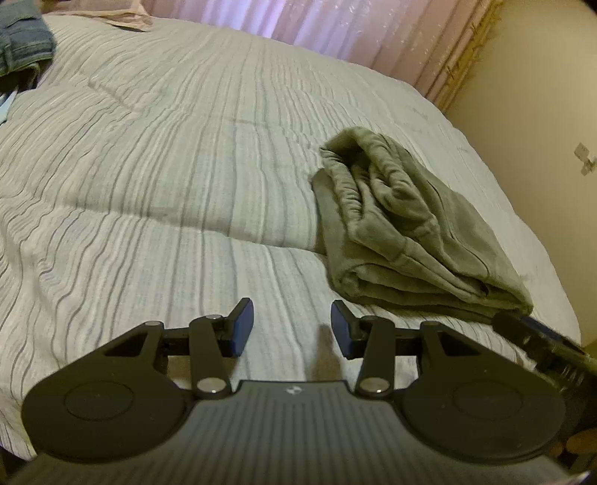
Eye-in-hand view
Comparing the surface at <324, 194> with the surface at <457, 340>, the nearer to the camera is the surface at <457, 340>.
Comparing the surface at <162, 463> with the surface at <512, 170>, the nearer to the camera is the surface at <162, 463>.
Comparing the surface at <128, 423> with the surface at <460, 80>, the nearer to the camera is the surface at <128, 423>.
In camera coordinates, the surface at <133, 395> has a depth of 5.1 cm.
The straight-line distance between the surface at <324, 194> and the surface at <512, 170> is 175.3 cm.
